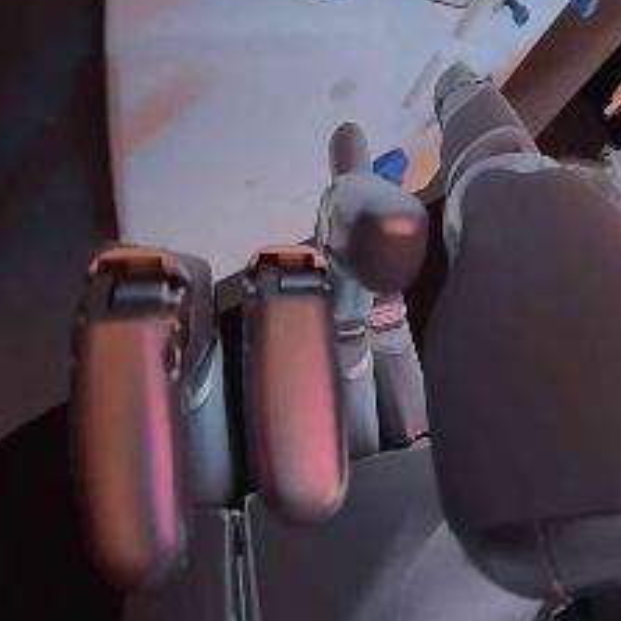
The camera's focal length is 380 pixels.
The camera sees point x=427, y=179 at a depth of 463 mm.
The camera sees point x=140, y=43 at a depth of 129 mm.
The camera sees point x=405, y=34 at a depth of 201 mm.
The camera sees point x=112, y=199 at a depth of 192 mm.
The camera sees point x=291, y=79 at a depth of 190 mm.
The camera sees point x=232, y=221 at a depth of 282 mm.
